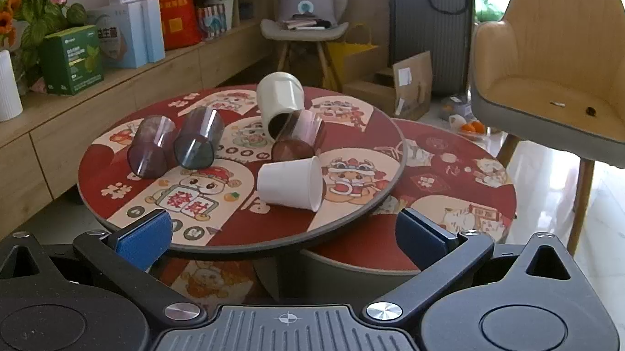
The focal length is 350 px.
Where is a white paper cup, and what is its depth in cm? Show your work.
Pixel: (283, 183)
Endpoints: (289, 161), (289, 206)
Size in pixels = 206 − 161 = 45 px
True size ≈ 5.3 cm
Distance from the camera = focal length × true size ÷ size in pixels = 350 × 5.3 ÷ 45 = 41.2 cm
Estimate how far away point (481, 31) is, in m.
0.765
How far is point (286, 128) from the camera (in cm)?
49.0
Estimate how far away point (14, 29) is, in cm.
75.3
